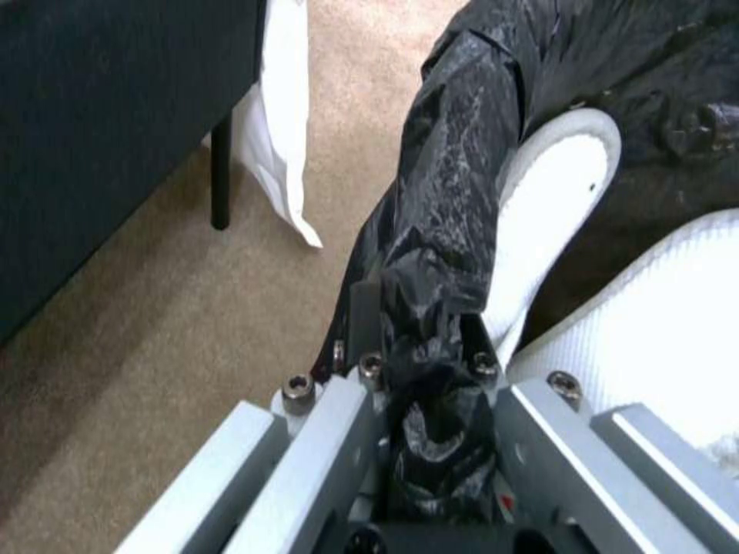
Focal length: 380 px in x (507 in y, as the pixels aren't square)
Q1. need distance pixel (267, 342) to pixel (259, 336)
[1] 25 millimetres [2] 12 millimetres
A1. 2

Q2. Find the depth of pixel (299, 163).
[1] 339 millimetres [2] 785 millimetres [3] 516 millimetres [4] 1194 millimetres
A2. 3

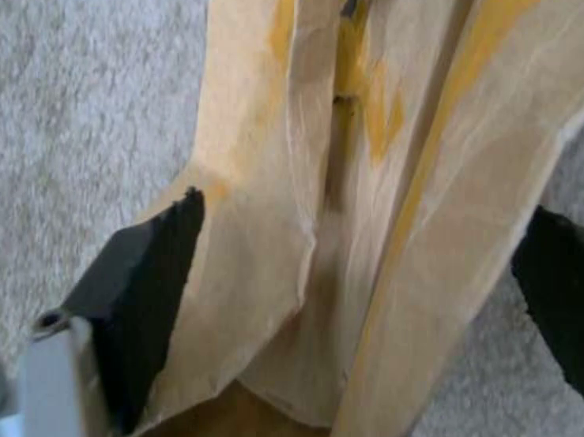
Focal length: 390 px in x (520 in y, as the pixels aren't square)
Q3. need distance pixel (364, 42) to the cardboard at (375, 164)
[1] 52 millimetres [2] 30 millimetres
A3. 2

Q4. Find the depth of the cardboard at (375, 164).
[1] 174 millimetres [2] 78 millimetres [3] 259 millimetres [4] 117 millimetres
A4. 4

